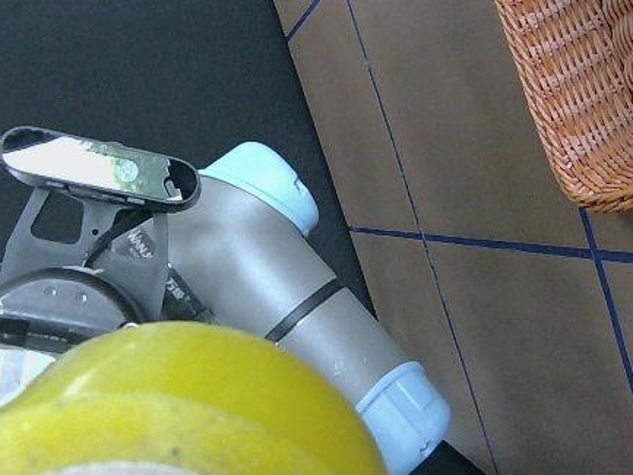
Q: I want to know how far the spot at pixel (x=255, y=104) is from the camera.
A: Approx. 52.2 in
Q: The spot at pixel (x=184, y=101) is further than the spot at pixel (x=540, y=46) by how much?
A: Approx. 32.2 in
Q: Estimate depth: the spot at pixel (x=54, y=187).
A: Approx. 13.0 in
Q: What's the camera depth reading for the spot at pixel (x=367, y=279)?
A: Approx. 53.7 in
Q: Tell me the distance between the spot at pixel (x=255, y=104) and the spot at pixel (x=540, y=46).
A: Approx. 35.5 in
